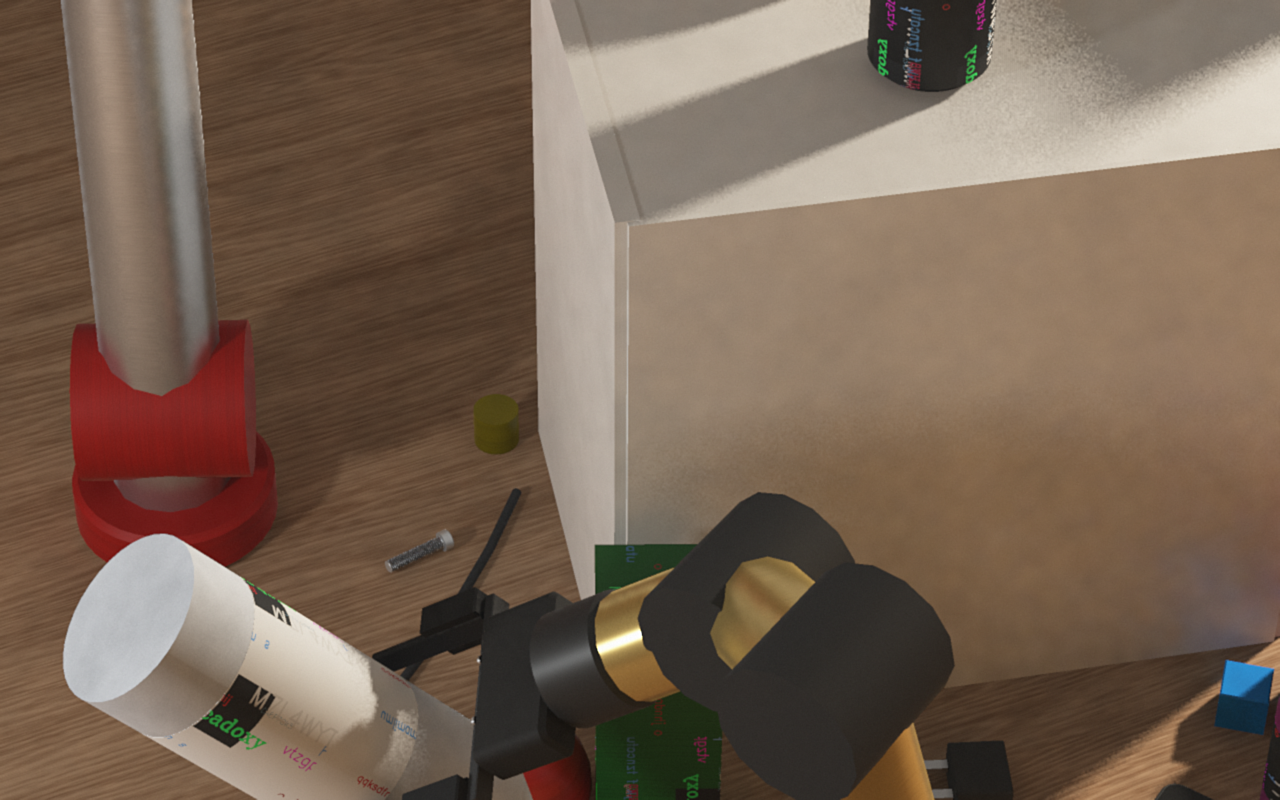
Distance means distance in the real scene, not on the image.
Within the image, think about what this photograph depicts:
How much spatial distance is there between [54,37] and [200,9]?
4.22 inches

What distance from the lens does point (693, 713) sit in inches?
75.44

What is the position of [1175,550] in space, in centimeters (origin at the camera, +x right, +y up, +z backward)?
(30.9, -8.7, -204.8)

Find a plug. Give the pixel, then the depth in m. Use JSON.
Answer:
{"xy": [974, 771], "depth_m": 2.013}

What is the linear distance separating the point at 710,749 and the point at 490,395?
1.247ft

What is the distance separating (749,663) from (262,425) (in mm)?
829

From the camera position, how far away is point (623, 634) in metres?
1.643

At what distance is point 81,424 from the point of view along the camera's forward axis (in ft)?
6.838

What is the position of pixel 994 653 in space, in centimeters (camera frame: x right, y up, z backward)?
(20.7, -14.8, -207.8)

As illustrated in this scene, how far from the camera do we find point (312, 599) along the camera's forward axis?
2.140 m

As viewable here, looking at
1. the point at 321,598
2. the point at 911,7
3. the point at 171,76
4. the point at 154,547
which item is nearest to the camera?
the point at 154,547

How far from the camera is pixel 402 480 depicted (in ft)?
7.269

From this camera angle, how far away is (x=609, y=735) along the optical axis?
192.7 cm

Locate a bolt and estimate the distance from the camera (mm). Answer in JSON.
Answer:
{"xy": [421, 551], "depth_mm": 2158}

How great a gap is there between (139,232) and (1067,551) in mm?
559

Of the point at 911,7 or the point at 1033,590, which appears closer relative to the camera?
the point at 911,7

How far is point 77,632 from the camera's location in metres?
1.700

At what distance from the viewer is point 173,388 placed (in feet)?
6.839

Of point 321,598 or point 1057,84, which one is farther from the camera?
point 321,598
